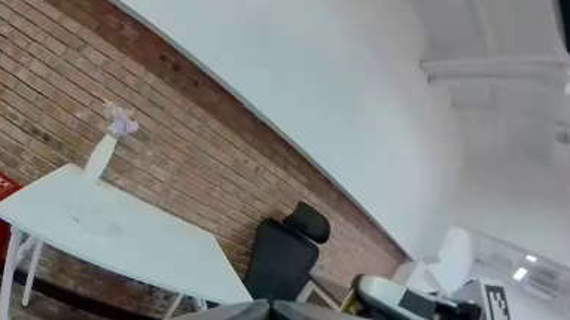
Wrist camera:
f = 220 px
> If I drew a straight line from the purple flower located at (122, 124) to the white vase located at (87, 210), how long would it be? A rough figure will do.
About 0.37 m.
